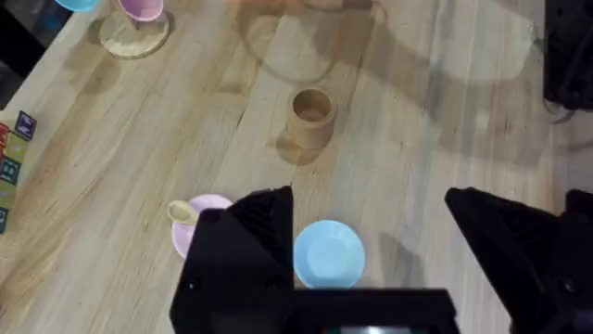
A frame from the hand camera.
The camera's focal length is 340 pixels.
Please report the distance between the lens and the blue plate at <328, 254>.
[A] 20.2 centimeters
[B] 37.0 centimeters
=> B
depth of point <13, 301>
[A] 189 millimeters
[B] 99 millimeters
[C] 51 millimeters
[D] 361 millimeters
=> D
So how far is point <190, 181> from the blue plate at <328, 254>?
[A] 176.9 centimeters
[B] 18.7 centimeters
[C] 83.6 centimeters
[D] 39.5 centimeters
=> B
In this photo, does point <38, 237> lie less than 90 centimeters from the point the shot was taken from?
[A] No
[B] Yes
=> B
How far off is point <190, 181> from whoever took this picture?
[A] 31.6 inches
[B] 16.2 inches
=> B
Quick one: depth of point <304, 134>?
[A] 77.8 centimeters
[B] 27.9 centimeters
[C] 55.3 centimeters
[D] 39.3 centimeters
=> D
